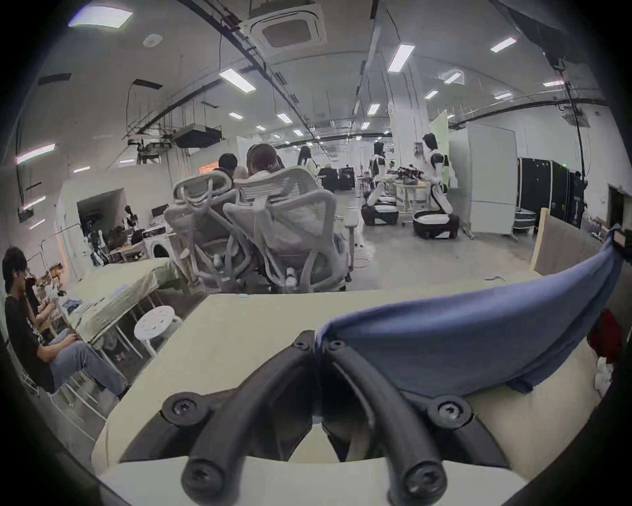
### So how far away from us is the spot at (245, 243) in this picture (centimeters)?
126.9

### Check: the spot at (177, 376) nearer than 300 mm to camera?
No.

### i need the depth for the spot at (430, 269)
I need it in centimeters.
171.4

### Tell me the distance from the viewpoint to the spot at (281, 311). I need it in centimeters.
76.8

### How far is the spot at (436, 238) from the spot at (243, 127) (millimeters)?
7345

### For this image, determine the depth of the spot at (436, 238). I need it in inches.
94.2

